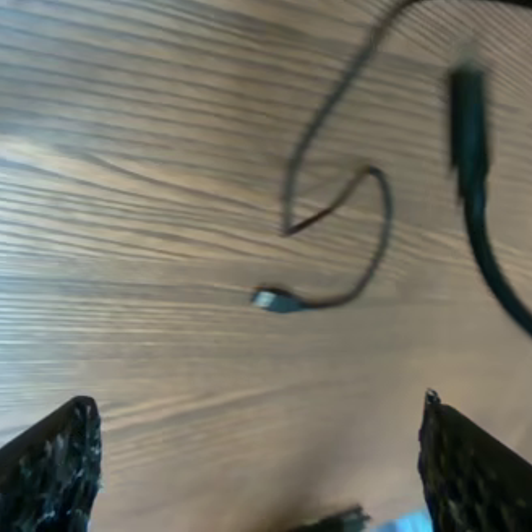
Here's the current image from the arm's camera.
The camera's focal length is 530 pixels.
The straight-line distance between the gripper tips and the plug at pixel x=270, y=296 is 0.290 m.
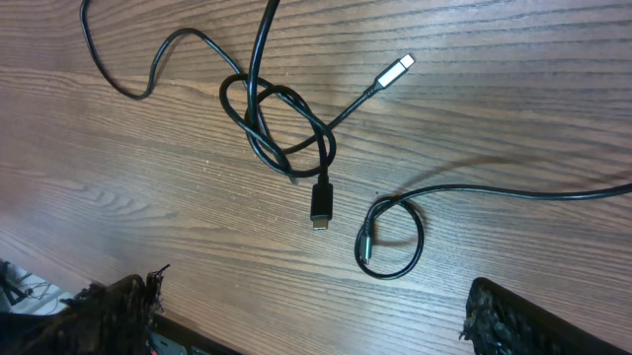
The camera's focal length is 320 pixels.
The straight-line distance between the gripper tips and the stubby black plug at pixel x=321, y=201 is 0.087 m.
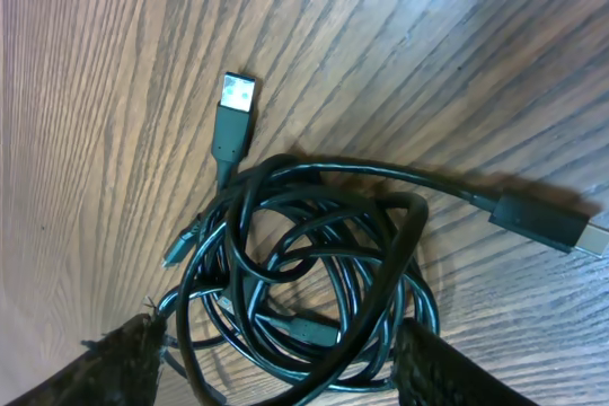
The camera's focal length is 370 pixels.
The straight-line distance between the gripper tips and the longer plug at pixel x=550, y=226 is 0.083 m.
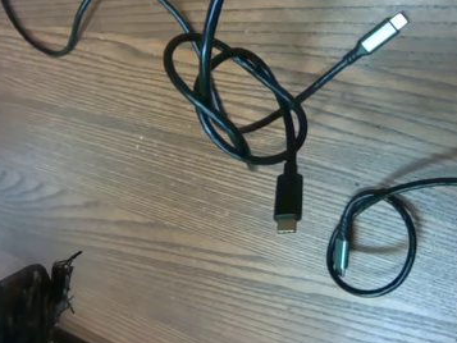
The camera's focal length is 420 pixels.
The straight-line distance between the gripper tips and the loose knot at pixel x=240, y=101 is 0.215 m.
